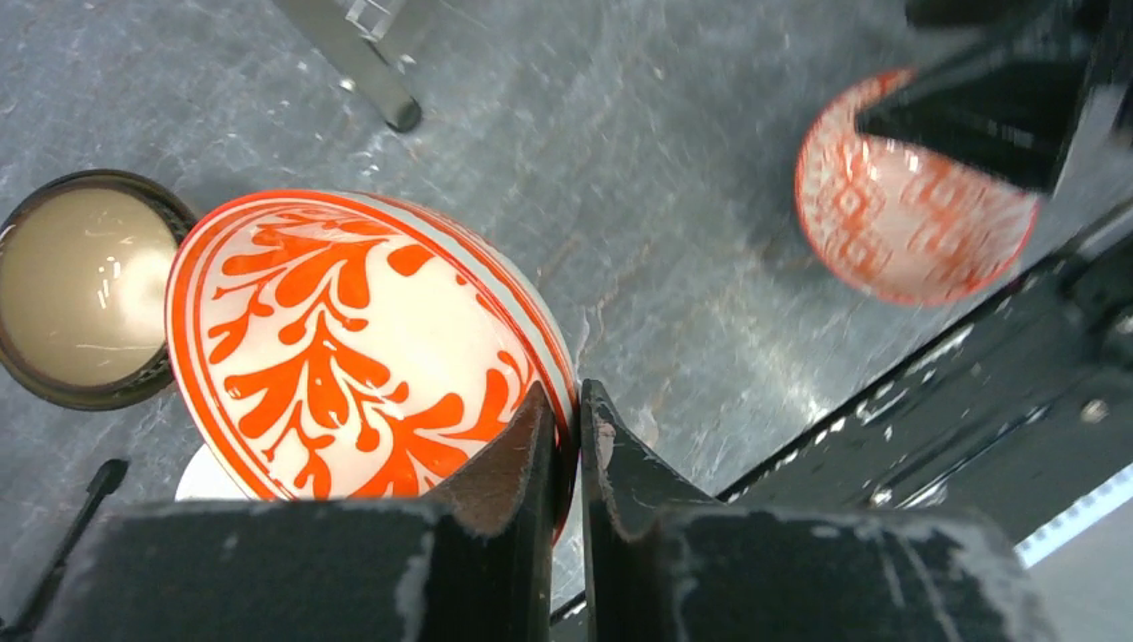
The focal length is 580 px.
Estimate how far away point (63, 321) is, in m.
0.301
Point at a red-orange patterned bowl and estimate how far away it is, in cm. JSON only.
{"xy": [914, 224], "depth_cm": 32.7}
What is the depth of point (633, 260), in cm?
34.9
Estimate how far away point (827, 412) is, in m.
0.337
